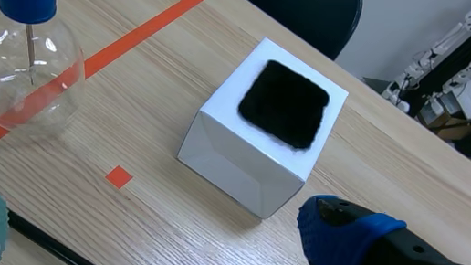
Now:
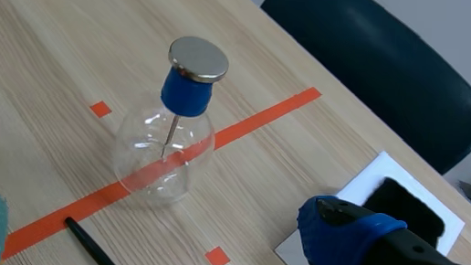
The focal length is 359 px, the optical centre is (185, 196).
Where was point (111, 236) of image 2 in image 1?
out of view
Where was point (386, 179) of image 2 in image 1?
[269, 62]
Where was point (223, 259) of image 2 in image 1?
[125, 177]
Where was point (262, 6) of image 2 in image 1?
out of view
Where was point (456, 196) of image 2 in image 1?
[347, 76]
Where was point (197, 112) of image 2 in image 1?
[47, 16]
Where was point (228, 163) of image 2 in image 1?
[114, 81]
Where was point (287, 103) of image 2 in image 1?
[169, 12]
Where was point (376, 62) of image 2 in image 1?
out of view
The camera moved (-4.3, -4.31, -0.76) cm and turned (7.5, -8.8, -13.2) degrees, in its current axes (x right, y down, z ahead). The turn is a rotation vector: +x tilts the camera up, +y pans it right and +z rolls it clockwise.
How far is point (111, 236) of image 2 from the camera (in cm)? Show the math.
Match in image 1: out of view, so can't triangulate
Depth by eye: about 34.3 cm
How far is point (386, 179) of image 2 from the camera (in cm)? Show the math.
Match in image 1: (269, 62)
Lens distortion: small
Corrected for the turn = (269, 62) rotated by (-7.5, 8.8, 13.2) degrees = (349, 136)
Shift in y = 136 - 179 = -43 px
Pixels from centre = 136 - 196 = -60 px
Depth = (focal length * move down - pixels from centre * move ahead) / shift = (359 * (-4.31) - (-60) * (-0.76)) / (-43) = (-1547.29 - 45.6) / (-43) = -1592.89 / (-43) = 37.0 cm
